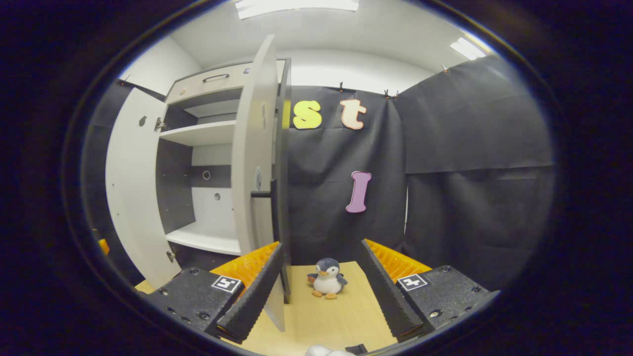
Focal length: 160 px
depth at the spot at pixel x=435, y=258 = 63.2 cm
the small penguin plush @ x=326, y=284-the spot at pixel x=383, y=78 closer to camera = the small penguin plush @ x=326, y=284
camera-nearest of the spot at pixel x=324, y=143 and the spot at pixel x=211, y=230 = the spot at pixel x=211, y=230
camera proximity the spot at pixel x=215, y=264 vs the spot at pixel x=319, y=160 = the spot at pixel x=215, y=264
lens-to-spot at pixel x=412, y=119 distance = 83.0 cm
the small penguin plush @ x=326, y=284 / the spot at pixel x=383, y=78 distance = 170.6 cm
